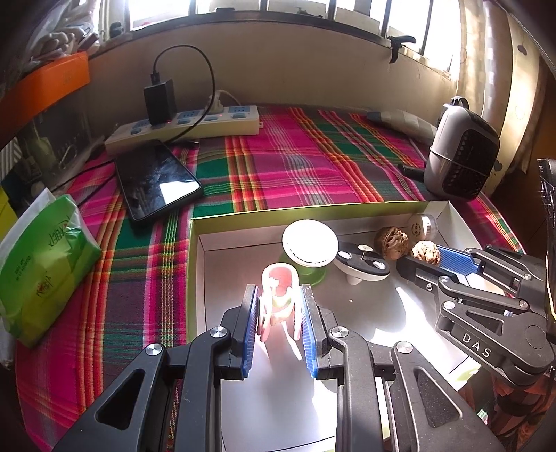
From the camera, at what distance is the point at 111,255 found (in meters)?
0.145

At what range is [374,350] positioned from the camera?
0.067 metres

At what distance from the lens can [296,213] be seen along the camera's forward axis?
0.474 ft

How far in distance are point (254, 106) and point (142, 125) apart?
19.1cm

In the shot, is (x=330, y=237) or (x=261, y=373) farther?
(x=330, y=237)

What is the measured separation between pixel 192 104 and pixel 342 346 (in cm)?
46.5

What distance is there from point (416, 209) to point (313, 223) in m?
0.111

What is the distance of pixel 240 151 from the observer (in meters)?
0.249

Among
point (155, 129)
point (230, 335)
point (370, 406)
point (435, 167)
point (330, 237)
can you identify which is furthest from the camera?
point (155, 129)

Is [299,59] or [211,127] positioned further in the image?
[299,59]

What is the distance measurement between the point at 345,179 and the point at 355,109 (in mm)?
332

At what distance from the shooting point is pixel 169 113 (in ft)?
0.836

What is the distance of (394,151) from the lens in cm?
31.0

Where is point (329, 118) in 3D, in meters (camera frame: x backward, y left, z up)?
(-0.376, -0.105, 0.239)

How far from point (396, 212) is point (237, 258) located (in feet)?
0.455

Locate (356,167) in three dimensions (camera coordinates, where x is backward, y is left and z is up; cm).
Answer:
(-25.1, -10.1, 8.9)

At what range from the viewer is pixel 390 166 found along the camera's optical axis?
0.273 meters

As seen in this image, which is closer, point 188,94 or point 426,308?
point 426,308

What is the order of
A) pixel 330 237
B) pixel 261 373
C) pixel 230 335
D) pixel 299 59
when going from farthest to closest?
pixel 299 59, pixel 330 237, pixel 261 373, pixel 230 335

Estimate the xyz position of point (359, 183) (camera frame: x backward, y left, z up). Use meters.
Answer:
(-0.232, -0.095, 0.062)

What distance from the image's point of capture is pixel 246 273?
0.480 feet

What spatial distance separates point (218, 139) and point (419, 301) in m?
0.302

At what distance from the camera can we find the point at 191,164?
23.0cm
